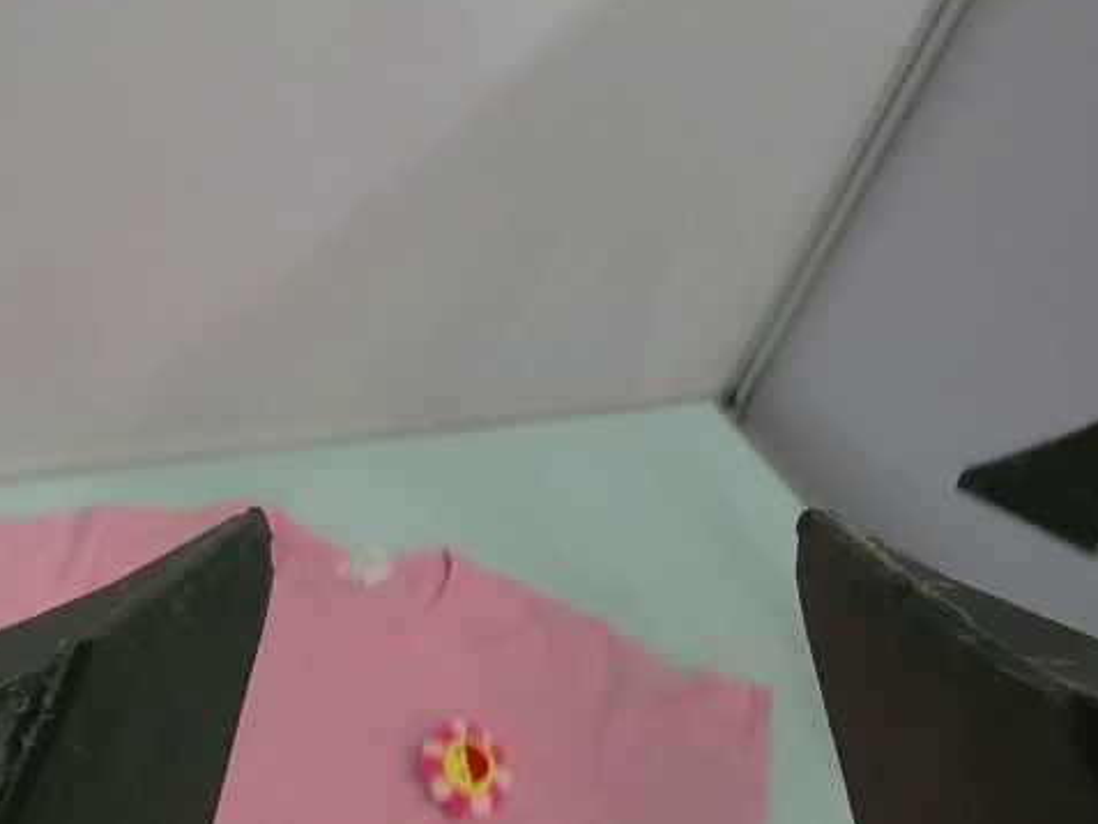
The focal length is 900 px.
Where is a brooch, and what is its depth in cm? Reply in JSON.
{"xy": [461, 767], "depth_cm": 64.2}
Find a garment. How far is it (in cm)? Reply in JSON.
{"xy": [581, 693], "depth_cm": 73.9}
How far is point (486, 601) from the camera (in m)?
0.779
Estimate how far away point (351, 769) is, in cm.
62.5
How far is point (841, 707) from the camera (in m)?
0.127
